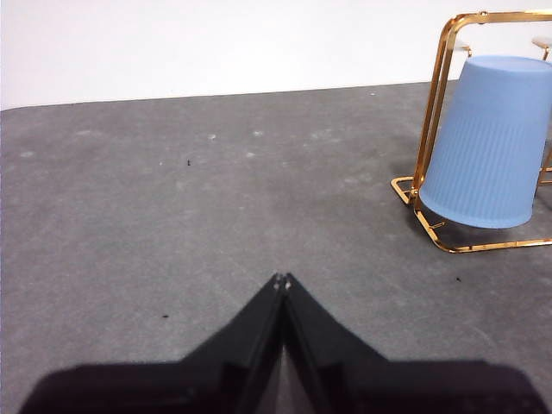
Q: Tell me which of the spot at pixel x=56, y=146 and the spot at pixel x=209, y=88 is more distant from the lens. Reply in plain English.
A: The spot at pixel x=209, y=88, I'd say.
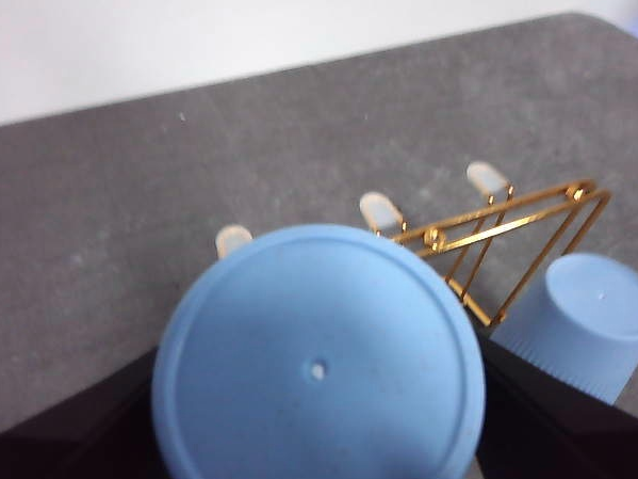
Q: Tell me which of the spot at pixel x=37, y=478 and the spot at pixel x=455, y=202 is more distant from the lens. Reply in plain English.
A: The spot at pixel x=455, y=202, I'd say.
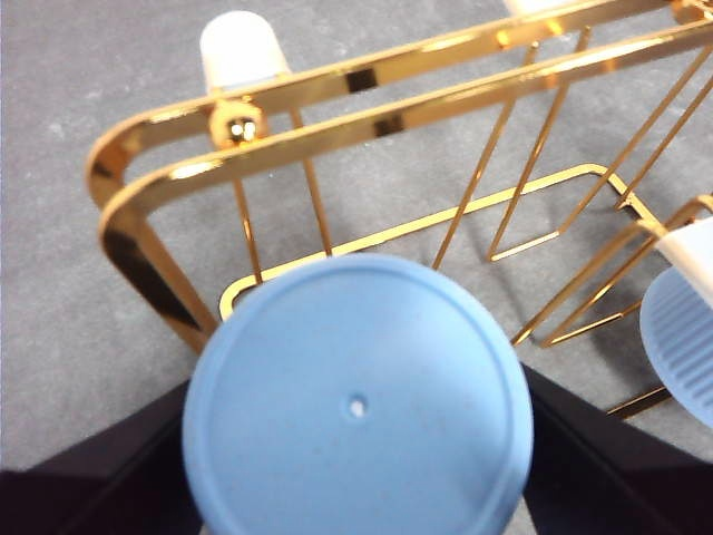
Q: Tell me which of the spot at pixel x=52, y=515 and the spot at pixel x=467, y=176 is more distant from the lens. Reply in plain English.
A: The spot at pixel x=467, y=176, I'd say.
